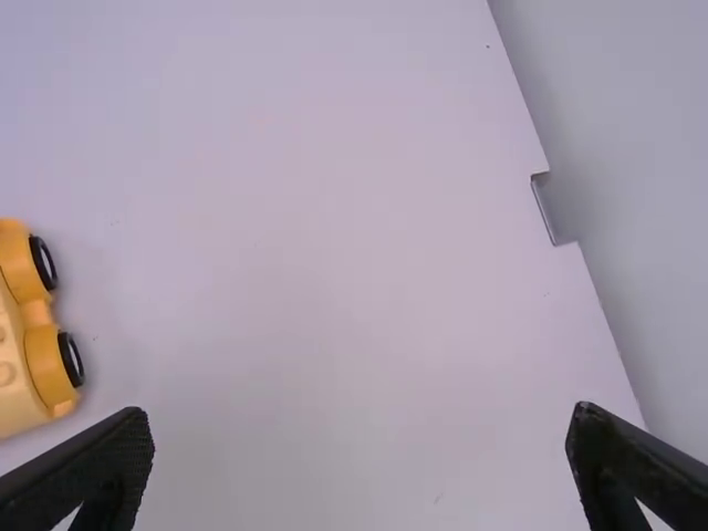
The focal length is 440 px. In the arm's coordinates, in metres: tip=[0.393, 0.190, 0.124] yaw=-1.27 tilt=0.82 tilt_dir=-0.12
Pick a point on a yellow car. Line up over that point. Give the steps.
Yellow car: at (40, 360)
Where the gripper would land: (241, 408)
Offset right in the picture ≈ -0.090 m
Offset up in the picture ≈ 0.023 m
Picture right, in the arm's axes = (cos(yaw), sin(yaw)) = (cos(-1.27), sin(-1.27)) = (0.296, -0.955)
Picture up, in the arm's axes = (-sin(yaw), cos(yaw)) = (0.955, 0.296)
Move = offset right × picture right + offset up × picture up = -0.090 × (0.296, -0.955) + 0.023 × (0.955, 0.296) = (-0.005, 0.093) m
New position = tip + move = (0.393, 0.190) + (-0.005, 0.093) = (0.388, 0.283) m
Length of the move = √((-0.005)² + 0.093²) = 0.093 m
Lined up before moving (within 0.02 m)? 0.093 ≥ 0.02, so no
